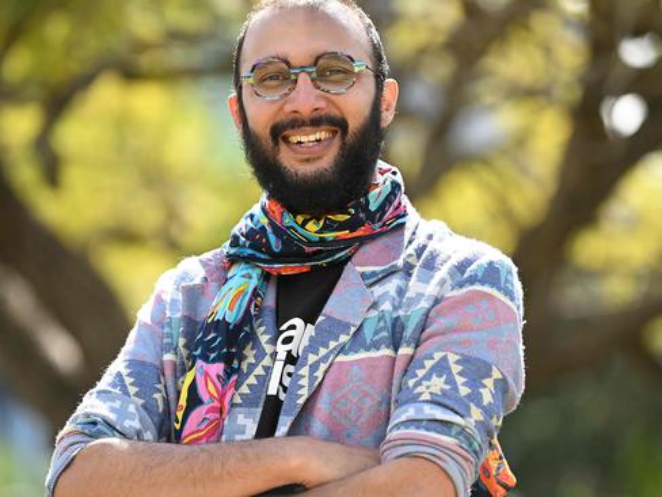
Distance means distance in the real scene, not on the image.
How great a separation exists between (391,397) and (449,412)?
7.7 inches

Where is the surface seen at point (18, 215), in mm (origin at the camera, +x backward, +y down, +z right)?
(-12313, -184, -1730)

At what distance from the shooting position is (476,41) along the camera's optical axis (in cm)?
1096

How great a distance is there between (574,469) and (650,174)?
1081cm

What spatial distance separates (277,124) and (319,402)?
56 centimetres

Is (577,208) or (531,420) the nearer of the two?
(577,208)

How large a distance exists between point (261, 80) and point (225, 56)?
26.9 feet

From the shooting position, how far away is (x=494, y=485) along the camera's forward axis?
4.05m

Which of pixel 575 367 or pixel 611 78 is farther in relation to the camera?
pixel 575 367

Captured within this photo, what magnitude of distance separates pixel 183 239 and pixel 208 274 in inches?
468

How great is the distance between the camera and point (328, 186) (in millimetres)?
4142

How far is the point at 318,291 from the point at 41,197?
1198 cm

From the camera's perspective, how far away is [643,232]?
50.0 ft

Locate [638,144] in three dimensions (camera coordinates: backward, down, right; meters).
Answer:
(-9.97, -0.46, 1.38)

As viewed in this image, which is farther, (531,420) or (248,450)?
(531,420)

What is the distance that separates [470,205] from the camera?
15371 millimetres

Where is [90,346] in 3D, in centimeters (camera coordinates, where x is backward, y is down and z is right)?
(-1219, 54, -132)

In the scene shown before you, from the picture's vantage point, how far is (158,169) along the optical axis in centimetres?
1683

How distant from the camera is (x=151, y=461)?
154 inches

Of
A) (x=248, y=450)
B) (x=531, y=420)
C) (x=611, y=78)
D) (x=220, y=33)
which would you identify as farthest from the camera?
(x=531, y=420)

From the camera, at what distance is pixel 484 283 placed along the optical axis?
3961mm

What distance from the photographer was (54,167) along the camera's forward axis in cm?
951

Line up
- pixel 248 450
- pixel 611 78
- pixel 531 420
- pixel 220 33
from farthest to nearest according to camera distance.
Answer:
pixel 531 420
pixel 220 33
pixel 611 78
pixel 248 450
